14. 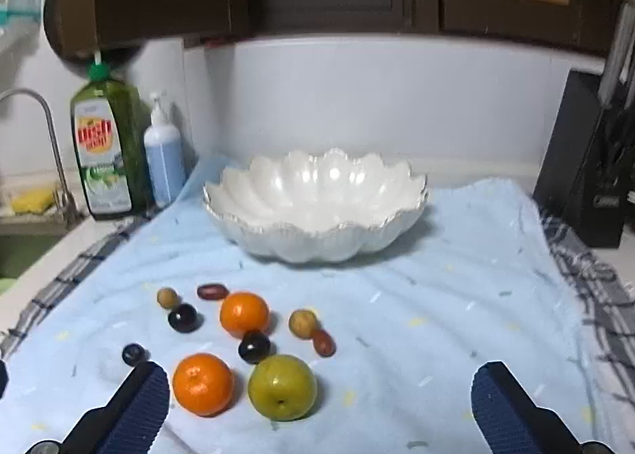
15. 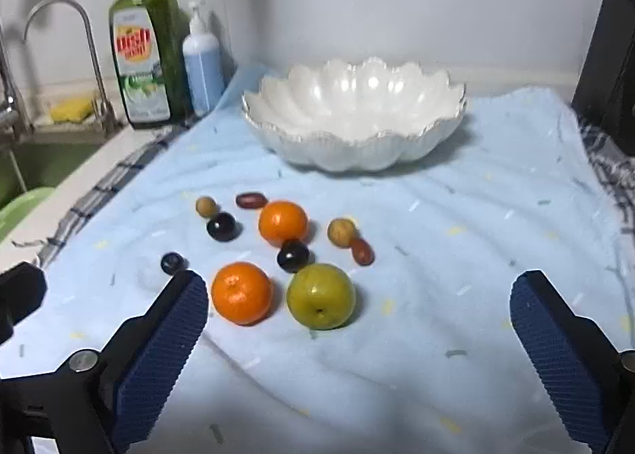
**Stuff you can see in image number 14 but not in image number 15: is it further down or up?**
up

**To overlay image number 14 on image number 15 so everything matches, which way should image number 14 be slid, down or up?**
up

